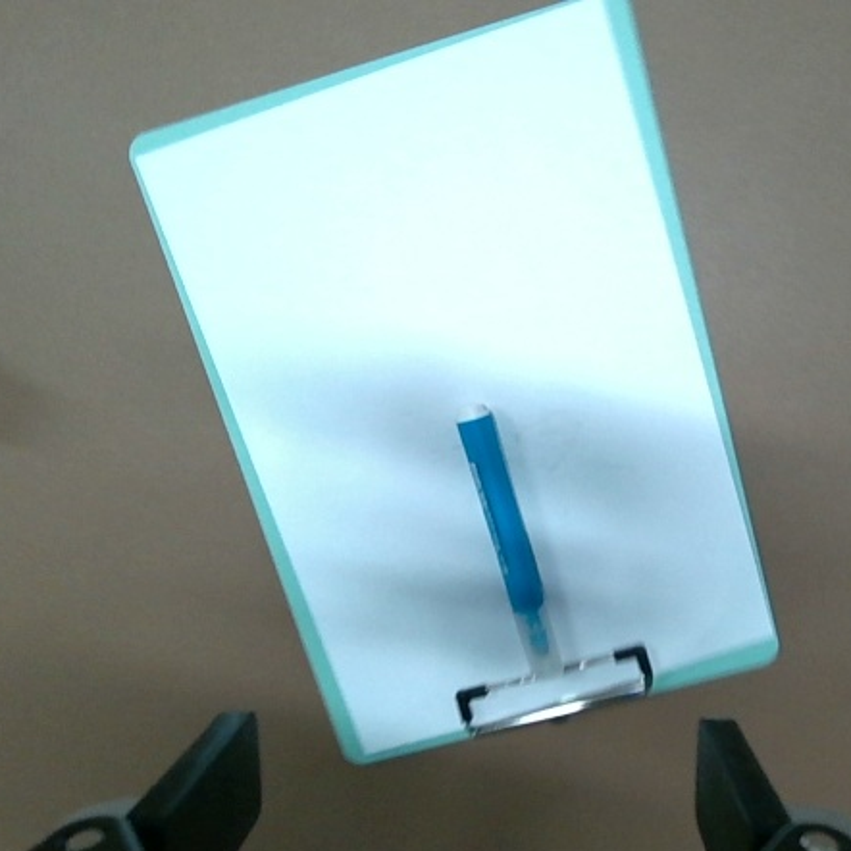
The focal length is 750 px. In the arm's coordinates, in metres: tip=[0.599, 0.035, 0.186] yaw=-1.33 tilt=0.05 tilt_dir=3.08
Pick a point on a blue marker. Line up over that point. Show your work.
Blue marker: at (480, 438)
Where the gripper would land: (512, 534)
Error right in the picture ≈ -0.014 m
Error up in the picture ≈ 0.045 m
Picture right, in the arm's axes = (cos(yaw), sin(yaw)) = (cos(-1.33), sin(-1.33)) = (0.238, -0.971)
Picture up, in the arm's axes = (-sin(yaw), cos(yaw)) = (0.971, 0.238)
Move = error right × picture right + error up × picture up = -0.014 × (0.238, -0.971) + 0.045 × (0.971, 0.238) = (0.040, 0.024) m
Goal = tip + move = (0.599, 0.035) + (0.040, 0.024) = (0.639, 0.059) m
Length of the move = √(0.040² + 0.024²) = 0.047 m
Lined up before the move (within 0.02 m)? 0.047 ≥ 0.02, so no
